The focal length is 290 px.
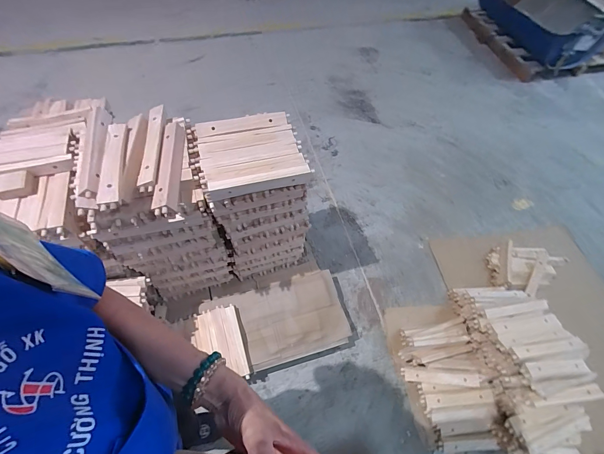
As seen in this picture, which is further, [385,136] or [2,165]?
[385,136]

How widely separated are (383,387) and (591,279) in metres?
1.206

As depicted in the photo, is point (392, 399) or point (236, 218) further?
point (392, 399)

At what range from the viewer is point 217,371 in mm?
326

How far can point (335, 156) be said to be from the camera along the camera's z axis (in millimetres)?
1727

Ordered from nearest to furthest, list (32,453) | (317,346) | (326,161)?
(32,453)
(317,346)
(326,161)

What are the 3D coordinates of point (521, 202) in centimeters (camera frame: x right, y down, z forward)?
(121.4, -13.4, 162.9)

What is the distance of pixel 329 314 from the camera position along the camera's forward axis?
3.804 feet

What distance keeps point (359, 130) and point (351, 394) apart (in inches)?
57.16

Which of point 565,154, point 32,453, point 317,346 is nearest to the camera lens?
point 32,453

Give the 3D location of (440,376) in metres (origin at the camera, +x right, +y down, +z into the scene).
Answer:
(0.498, 0.536, 1.058)

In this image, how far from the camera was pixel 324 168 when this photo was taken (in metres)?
1.641

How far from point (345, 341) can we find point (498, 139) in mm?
1714

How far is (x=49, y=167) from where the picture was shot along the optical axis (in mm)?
697

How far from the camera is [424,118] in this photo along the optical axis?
1.937 m

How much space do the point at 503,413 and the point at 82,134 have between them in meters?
1.566

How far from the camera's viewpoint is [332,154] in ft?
5.681

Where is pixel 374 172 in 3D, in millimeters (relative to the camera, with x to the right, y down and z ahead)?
(417, -314, 1685)

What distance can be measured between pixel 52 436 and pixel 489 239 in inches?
66.94

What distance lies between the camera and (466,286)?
52.39 inches

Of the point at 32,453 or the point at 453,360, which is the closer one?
the point at 32,453

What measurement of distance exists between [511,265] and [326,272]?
2.948ft

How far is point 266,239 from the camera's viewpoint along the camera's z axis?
3.248 ft
